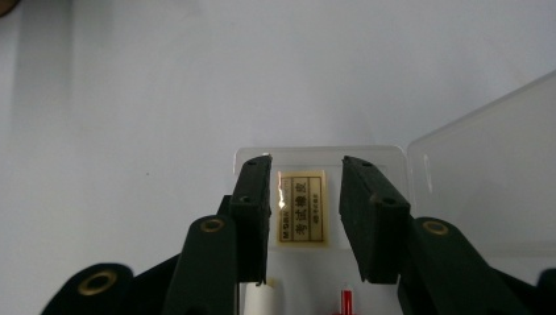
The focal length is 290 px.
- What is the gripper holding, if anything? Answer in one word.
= Nothing
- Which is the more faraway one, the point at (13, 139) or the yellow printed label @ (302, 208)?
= point at (13, 139)
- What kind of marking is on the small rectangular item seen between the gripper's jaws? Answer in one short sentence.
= It has dark printed characters arranged in vertical columns.
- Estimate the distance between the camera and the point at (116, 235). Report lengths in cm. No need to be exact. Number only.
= 14
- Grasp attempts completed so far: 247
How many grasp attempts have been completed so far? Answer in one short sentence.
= 247 grasp attempts have been completed so far.
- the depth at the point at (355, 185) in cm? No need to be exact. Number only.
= 8
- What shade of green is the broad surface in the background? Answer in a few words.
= Not green; it's pale greyish white
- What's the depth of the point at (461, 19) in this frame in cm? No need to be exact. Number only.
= 16
